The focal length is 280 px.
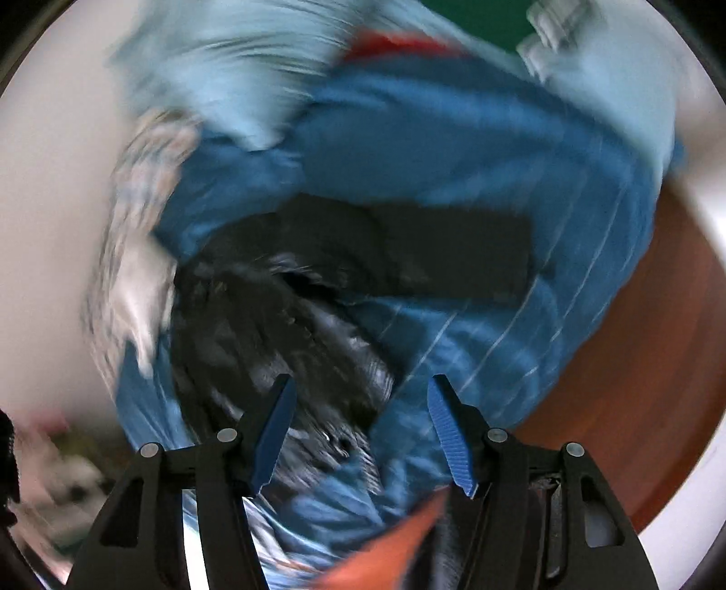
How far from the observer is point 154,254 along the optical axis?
29.53 inches

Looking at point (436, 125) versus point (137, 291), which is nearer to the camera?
point (436, 125)

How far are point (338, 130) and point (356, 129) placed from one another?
5.2cm

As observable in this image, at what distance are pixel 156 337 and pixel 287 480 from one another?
2.184ft

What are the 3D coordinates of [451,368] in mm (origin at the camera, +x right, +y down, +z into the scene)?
(158, 115, 466)

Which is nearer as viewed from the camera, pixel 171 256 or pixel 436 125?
pixel 436 125

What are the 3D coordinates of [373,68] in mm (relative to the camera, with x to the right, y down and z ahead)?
(29, -679, 581)

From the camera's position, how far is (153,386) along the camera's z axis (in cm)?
75.7

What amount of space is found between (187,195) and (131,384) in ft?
2.58

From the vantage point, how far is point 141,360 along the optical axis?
0.77 m

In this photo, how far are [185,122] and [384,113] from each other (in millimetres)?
857

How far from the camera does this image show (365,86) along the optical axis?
1.977 ft

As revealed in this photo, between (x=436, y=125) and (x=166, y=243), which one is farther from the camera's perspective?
(x=166, y=243)

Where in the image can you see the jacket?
(291,327)

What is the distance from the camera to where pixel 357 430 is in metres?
0.50

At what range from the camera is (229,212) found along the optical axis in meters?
0.74

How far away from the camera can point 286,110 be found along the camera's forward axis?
62.4 cm

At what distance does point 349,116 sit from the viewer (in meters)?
0.63
